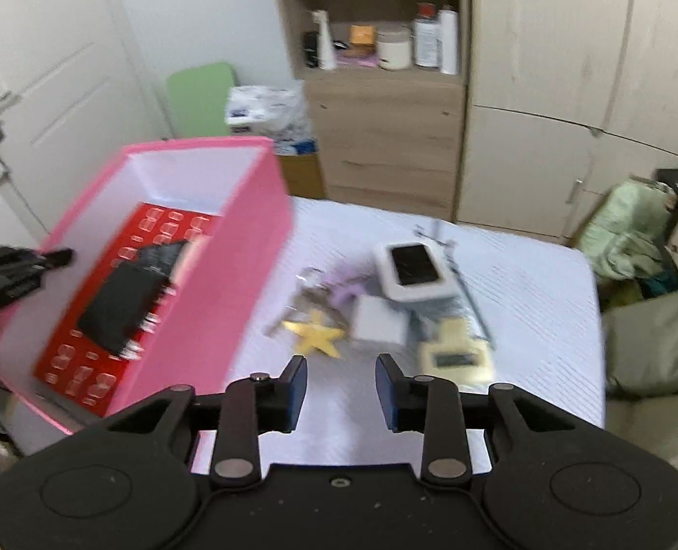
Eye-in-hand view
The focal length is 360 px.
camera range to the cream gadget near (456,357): 25.1 centimetres.
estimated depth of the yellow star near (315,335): 29.5 centimetres.
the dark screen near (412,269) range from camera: 30.3 centimetres.
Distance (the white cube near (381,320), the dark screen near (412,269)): 5.2 centimetres.
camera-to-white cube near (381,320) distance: 28.7 centimetres.
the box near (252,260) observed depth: 31.4 centimetres.
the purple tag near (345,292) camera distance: 32.2 centimetres.
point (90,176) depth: 115.9 centimetres.
